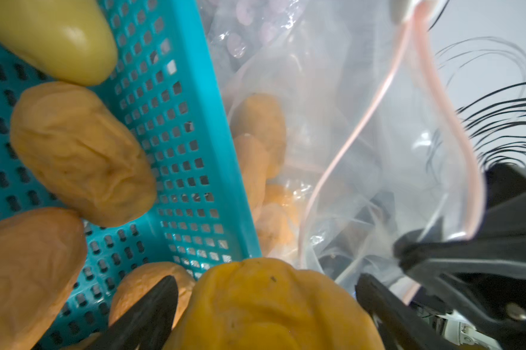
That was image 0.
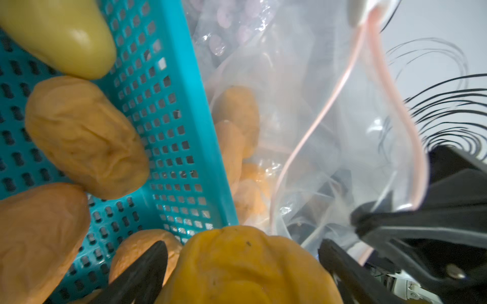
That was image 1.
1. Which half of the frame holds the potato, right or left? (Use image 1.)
Left.
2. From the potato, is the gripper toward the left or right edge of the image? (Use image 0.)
Right.
